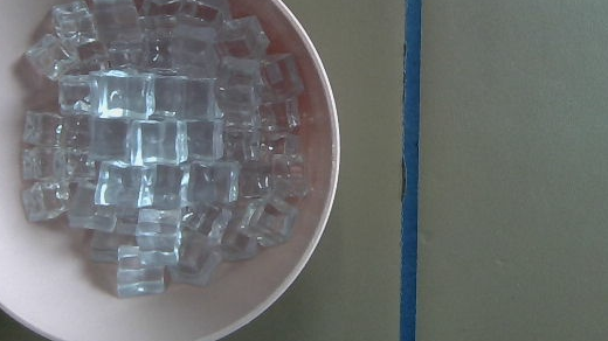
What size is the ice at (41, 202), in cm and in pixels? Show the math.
Real span ≈ 2.5 cm
Edge pixels: (22, 202), (67, 202)
Apparent span = 67 − 22 = 45 px
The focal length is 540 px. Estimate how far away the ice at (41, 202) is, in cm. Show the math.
Depth = focal length × real span ÷ apparent span = 540 × 2.5 ÷ 45 = 30.0 cm
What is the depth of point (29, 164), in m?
0.31
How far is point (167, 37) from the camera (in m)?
0.30
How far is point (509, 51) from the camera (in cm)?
34.2
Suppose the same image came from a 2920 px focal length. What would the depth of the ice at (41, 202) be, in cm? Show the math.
Depth = focal length × real span ÷ apparent span = 2920 × 2.5 ÷ 45 = 162.2 cm
